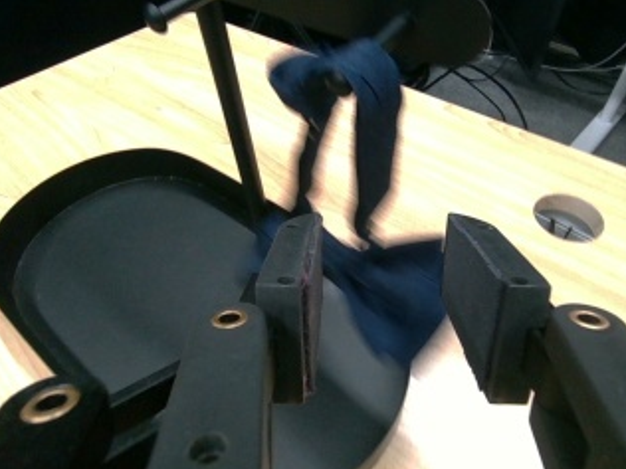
The camera sees pixel (38, 353) at a depth of 23.7 cm.
The camera sees pixel (189, 319) at a depth of 27.2 cm.
The camera sees pixel (104, 208) at a depth of 34.5 cm.
The camera sees pixel (201, 280) at a depth of 29.2 cm.
